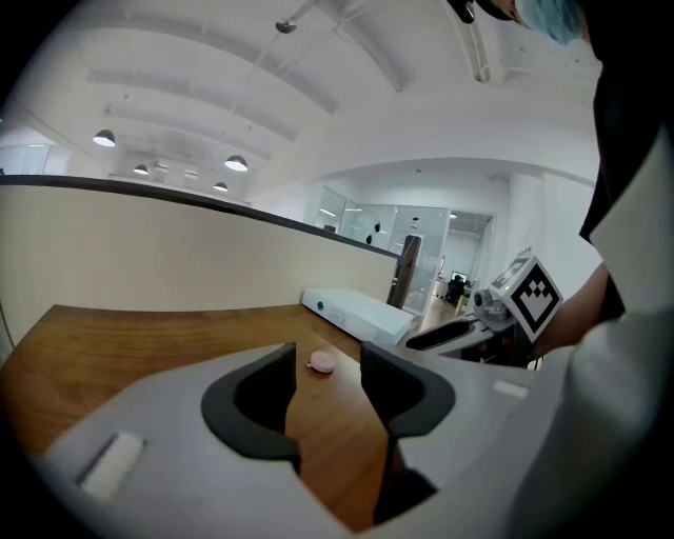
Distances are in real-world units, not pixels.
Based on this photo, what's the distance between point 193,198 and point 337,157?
282.3 cm
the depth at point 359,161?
212.7 cm
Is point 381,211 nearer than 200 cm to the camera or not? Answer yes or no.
No
